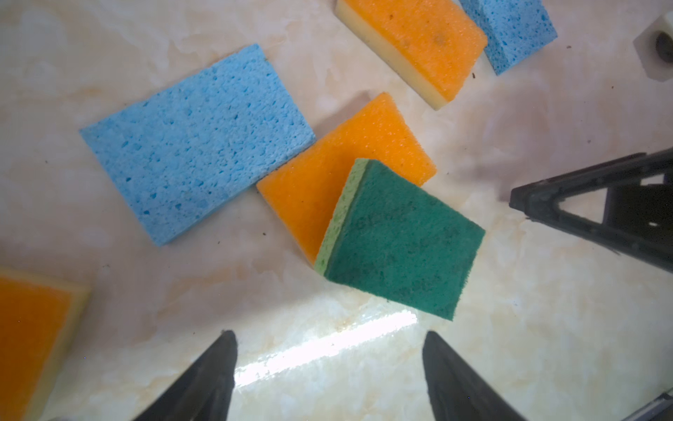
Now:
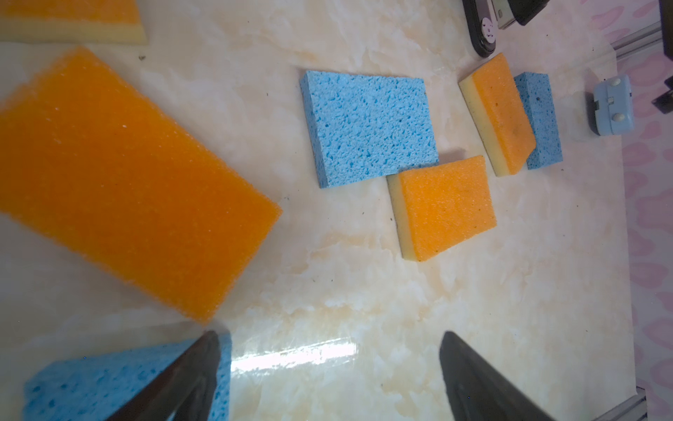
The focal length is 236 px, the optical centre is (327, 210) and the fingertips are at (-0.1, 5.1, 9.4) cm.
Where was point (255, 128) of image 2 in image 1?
[43, 205]
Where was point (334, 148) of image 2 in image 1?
[147, 200]
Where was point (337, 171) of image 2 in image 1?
[160, 223]
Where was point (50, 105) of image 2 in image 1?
out of view
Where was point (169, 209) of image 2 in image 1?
out of view
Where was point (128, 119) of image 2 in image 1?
out of view
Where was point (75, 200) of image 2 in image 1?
out of view
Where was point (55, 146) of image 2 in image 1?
out of view
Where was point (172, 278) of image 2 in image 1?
out of view
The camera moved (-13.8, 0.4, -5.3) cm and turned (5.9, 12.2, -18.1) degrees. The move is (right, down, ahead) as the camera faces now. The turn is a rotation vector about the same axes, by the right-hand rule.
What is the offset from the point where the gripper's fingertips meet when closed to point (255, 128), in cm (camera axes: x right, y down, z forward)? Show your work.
Same point in image 1: (43, 205)
Lens distortion: small
Without the rotation = (43, 205) rotated by (-5.9, -12.2, 18.1) degrees = (-96, 103)
Shift in x = -96 − 255 = -351 px
Pixels from centre = -96 − 327 = -423 px
Depth = (focal length × move right − pixels from centre × move ahead) / shift = (236 × (-13.8) − (-423) × (-5.3)) / (-351) = (-3256.8 − 2241.9) / (-351) = -5498.7 / (-351) = 15.7 cm
Right of the camera ≈ -4.8 cm
Down from the camera ≈ -5.1 cm
Offset = (right, down, depth) − fingertips = (-4.8, -5.1, 15.7) − (-0.1, 5.1, 9.4) = (-4.7, -10.2, 6.3) cm
Between the fingers? no
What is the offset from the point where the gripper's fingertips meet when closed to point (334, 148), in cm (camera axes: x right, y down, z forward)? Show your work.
Same point in image 1: (147, 200)
Lens distortion: small
Without the rotation = (147, 200) rotated by (-5.9, -12.2, 18.1) degrees = (66, 149)
Shift in x = 66 − 334 = -268 px
Pixels from centre = 66 − 327 = -261 px
Depth = (focal length × move right − pixels from centre × move ahead) / shift = (236 × (-13.8) − (-261) × (-5.3)) / (-268) = (-3256.8 − 1383.3) / (-268) = -4640.1 / (-268) = 17.3 cm
Right of the camera ≈ 0.5 cm
Down from the camera ≈ -4.2 cm
Offset = (right, down, depth) − fingertips = (0.5, -4.2, 17.3) − (-0.1, 5.1, 9.4) = (0.6, -9.3, 7.9) cm
Between the fingers? no
